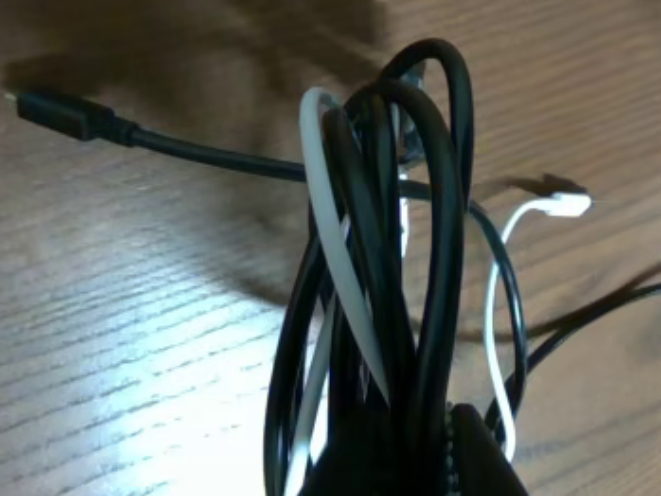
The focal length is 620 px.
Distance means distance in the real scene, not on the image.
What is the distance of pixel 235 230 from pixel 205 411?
59mm

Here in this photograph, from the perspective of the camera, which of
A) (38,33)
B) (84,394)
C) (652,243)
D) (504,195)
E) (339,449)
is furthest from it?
(652,243)

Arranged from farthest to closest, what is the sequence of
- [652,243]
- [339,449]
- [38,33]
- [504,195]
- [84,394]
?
[652,243]
[504,195]
[84,394]
[38,33]
[339,449]

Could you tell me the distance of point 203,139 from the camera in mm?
186

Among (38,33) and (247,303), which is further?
(247,303)

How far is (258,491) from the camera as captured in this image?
21.5cm

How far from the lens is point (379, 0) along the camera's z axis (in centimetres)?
19.2

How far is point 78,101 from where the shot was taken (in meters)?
0.172

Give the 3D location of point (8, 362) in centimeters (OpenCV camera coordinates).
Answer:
(-8.8, 3.1, 18.4)

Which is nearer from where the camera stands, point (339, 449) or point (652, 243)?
point (339, 449)

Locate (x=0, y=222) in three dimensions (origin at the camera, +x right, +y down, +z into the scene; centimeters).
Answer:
(-8.6, -0.7, 17.6)

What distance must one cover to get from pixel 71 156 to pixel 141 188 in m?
0.020

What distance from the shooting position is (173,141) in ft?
0.594

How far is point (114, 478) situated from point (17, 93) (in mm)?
115

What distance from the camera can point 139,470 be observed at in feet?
0.661

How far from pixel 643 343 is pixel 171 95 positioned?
216 mm

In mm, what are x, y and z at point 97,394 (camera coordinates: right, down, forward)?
(-67, 43, 193)

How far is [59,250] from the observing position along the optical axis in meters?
0.182

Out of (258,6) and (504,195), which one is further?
(504,195)

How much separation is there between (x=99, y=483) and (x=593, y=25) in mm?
229

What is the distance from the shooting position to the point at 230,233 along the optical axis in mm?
194

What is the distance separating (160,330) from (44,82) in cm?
7.6

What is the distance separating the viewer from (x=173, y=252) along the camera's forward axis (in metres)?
0.190
